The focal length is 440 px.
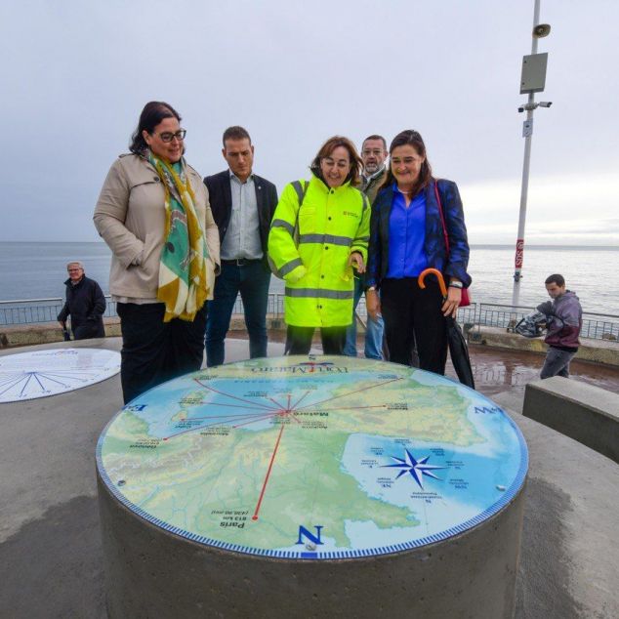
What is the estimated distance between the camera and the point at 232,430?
2.18 m

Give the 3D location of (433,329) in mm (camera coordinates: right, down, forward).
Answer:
(1045, 168, 3658)

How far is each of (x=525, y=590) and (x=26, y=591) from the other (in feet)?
7.88

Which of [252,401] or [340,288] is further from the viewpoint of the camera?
[340,288]

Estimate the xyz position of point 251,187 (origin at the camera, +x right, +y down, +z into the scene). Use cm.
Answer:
(-56, -117, 420)

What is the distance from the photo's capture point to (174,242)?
10.1 ft

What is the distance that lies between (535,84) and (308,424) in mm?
12127

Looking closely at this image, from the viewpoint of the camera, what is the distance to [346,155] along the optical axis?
365 cm

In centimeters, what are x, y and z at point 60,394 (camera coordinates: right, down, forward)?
(-240, 82, 419)

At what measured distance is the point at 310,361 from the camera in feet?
11.4

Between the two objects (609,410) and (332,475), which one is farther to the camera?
(609,410)

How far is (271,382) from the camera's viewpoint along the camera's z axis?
2.94m

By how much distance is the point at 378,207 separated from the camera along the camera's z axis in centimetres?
383

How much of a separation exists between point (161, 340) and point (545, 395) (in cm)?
346

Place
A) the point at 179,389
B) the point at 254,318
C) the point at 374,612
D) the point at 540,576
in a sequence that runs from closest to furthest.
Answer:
the point at 374,612
the point at 540,576
the point at 179,389
the point at 254,318

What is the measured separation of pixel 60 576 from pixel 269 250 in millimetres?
2579

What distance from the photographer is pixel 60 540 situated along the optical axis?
239 cm

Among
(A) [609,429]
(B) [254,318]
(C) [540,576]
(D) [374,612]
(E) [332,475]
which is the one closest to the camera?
(D) [374,612]

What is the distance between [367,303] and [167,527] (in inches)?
109

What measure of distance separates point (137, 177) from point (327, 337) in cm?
207

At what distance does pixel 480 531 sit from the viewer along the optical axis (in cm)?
151

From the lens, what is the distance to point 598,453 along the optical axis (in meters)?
3.33
